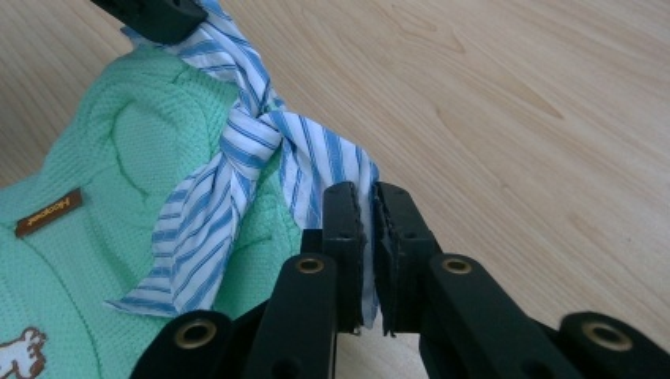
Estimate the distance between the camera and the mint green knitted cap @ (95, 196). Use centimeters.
15.0
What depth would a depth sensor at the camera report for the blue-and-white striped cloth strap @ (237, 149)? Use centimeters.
10.0
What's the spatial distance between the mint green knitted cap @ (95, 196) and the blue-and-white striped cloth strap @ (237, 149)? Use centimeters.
9.3
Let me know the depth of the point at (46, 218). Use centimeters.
14.9
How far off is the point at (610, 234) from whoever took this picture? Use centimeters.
16.7
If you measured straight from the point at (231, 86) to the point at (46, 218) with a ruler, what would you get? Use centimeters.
10.6
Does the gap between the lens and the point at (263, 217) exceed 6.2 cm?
yep
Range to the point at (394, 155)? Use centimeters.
18.3
